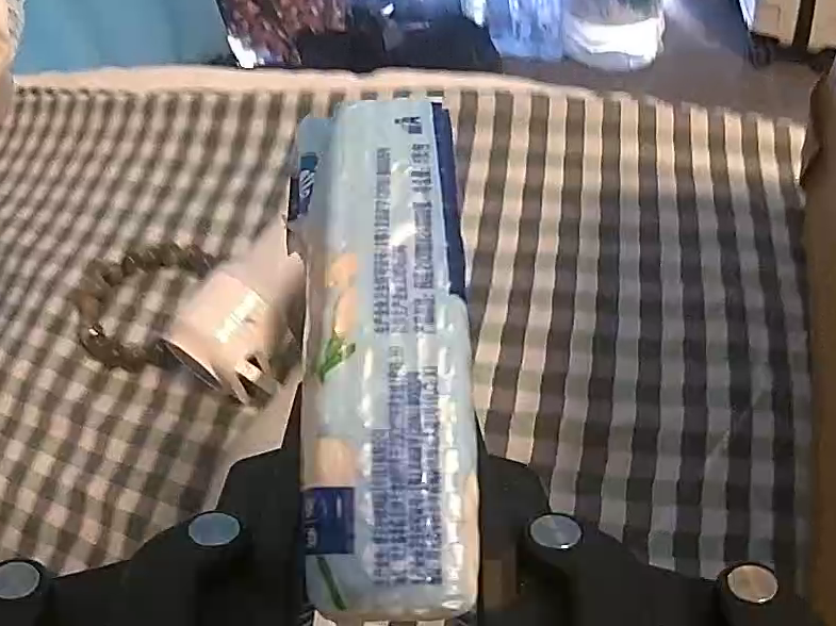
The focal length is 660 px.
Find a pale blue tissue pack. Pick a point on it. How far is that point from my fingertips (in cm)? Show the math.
Where the fingertips would meet: pixel (389, 413), depth ≈ 12.9 cm
Pale blue tissue pack: pixel (389, 363), depth ≈ 8.5 cm
Forward = object depth − fingertip depth = 8.5 − 12.9 = -4.4 cm
Right of the fingertips ≈ 0.0 cm
Down from the fingertips ≈ -1.9 cm
Straight-line distance = √(forward² + right² + down²) = √((-4.4)² + 0.0² + (-1.9)²) = 4.8 cm
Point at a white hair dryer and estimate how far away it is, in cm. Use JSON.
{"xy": [234, 315], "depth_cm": 26.0}
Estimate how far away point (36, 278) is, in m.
0.33
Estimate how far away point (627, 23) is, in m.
1.32
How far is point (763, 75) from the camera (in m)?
1.33
